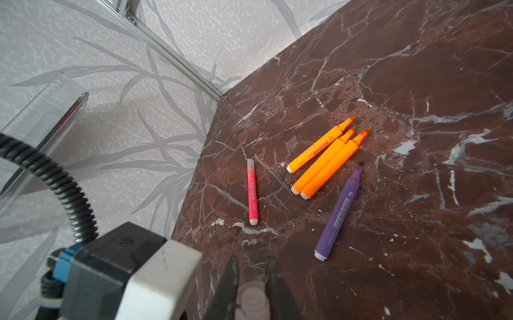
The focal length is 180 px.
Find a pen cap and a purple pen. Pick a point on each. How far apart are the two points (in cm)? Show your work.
Pen cap: at (250, 160), depth ~ 39.2 cm
Purple pen: at (334, 226), depth ~ 21.4 cm
Offset in the image plane ~ 12.3 cm
Depth offset = 39.2 - 21.4 = 17.8 cm
Straight-line distance = sqrt(offset in the image plane**2 + depth offset**2) = sqrt(12.3**2 + 17.8**2) = 21.6 cm
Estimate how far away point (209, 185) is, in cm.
49.1
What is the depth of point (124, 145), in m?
0.54
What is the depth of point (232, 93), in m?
0.67
